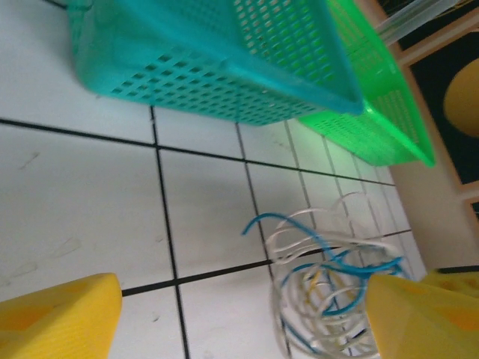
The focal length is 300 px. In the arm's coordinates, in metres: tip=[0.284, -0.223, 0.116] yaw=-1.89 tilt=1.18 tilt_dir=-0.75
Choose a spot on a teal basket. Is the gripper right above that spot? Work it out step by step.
Teal basket: pixel (258, 61)
Going straight down, the gripper lands at: (100, 315)
Offset right in the image ≈ 0.010 m
Offset up in the image ≈ 0.118 m
Image right, in the arm's axes = (cos(yaw), sin(yaw)) = (cos(-1.89), sin(-1.89)) = (-0.314, -0.949)
Image up, in the arm's axes = (-sin(yaw), cos(yaw)) = (0.949, -0.314)
Move = offset right × image right + offset up × image up = 0.010 × (-0.314, -0.949) + 0.118 × (0.949, -0.314) = (0.109, -0.047) m
Target = tip + move = (0.284, -0.223) + (0.109, -0.047) = (0.393, -0.270) m
Distance to move = √(0.109² + (-0.047)²) = 0.119 m
Lined up (within 0.02 m)? 0.119 ≥ 0.02, so no
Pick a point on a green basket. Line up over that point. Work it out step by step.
Green basket: pixel (386, 136)
Going straight down, the gripper lands at: (100, 315)
Offset right in the image ≈ 0.316 m
Offset up in the image ≈ 0.253 m
Image right, in the arm's axes = (cos(yaw), sin(yaw)) = (cos(-1.89), sin(-1.89)) = (-0.314, -0.949)
Image up, in the arm's axes = (-sin(yaw), cos(yaw)) = (0.949, -0.314)
Move = offset right × image right + offset up × image up = 0.316 × (-0.314, -0.949) + 0.253 × (0.949, -0.314) = (0.141, -0.379) m
Target = tip + move = (0.284, -0.223) + (0.141, -0.379) = (0.425, -0.602) m
Distance to move = √(0.141² + (-0.379)²) = 0.404 m
Lined up to begin with (within 0.02 m)? 0.404 ≥ 0.02, so no
